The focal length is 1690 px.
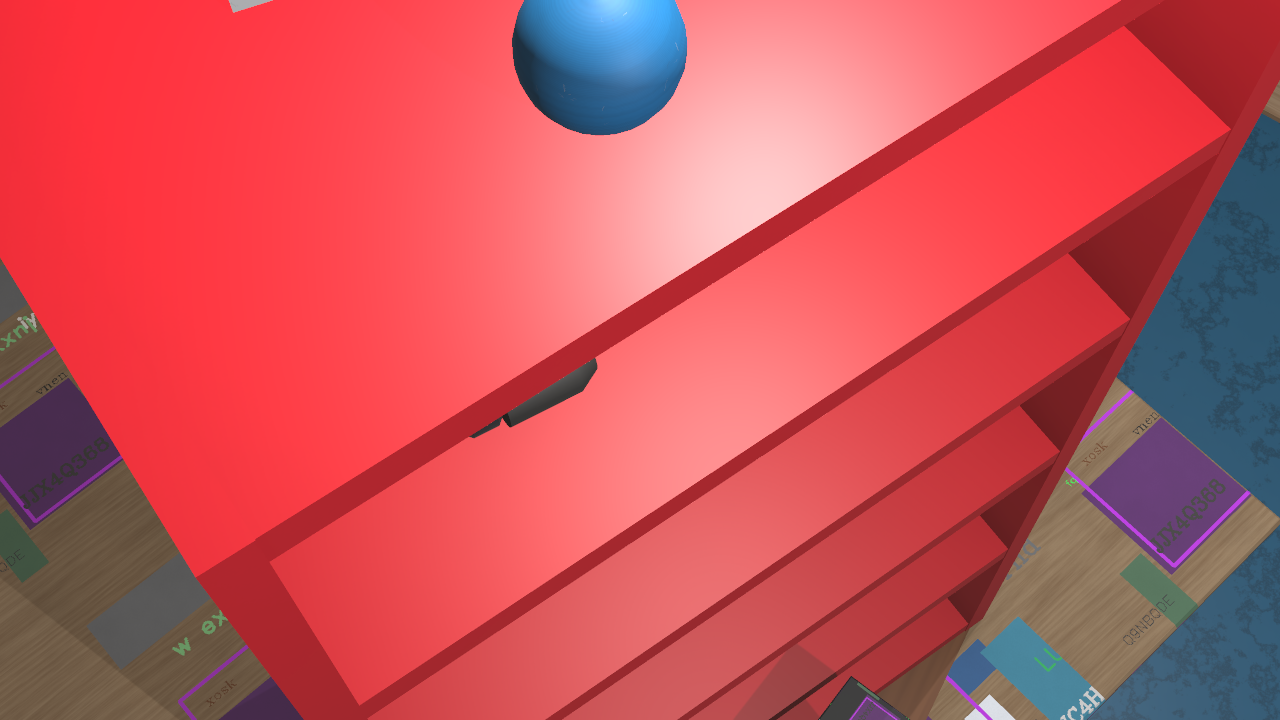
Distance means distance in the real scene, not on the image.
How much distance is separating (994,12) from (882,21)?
2.7 centimetres

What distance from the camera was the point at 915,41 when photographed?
1.338 feet

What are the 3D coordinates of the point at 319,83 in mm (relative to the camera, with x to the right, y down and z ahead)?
(-77, -66, 405)

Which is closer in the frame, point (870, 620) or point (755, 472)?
point (755, 472)

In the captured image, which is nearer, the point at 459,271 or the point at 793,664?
the point at 459,271

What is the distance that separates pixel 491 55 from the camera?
408 mm

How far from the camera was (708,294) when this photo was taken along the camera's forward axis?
530 millimetres

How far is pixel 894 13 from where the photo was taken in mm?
412

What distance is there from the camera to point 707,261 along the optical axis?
38.4cm

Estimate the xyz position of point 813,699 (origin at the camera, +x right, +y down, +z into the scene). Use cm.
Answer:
(10.4, 20.4, 101.7)

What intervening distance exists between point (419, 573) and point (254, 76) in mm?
158

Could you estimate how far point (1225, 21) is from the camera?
528mm

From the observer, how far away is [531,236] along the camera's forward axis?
1.264 feet

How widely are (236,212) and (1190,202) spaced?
1.166 feet

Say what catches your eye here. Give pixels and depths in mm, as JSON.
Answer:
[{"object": "ball", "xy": [599, 60], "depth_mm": 365}]

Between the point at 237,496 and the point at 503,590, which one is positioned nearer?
the point at 237,496

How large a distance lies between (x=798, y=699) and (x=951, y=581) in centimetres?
10.6

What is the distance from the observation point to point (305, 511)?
358 millimetres
